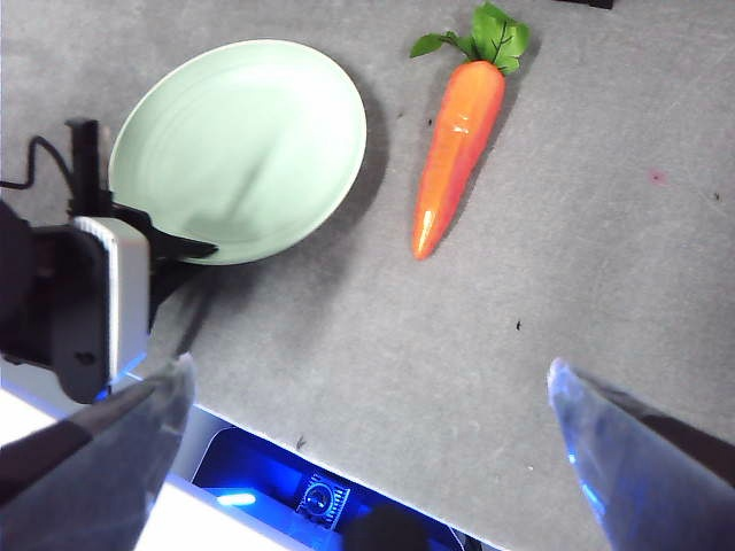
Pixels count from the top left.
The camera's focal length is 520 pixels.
After turning this image 90 degrees to the left, is the carrot at (496,43) in the bottom or top half?
top
If the gripper was sweeping rightward in the camera view to line up with the carrot at (496,43) and stopped now, which describes its error, stopped short or overshot?
stopped short
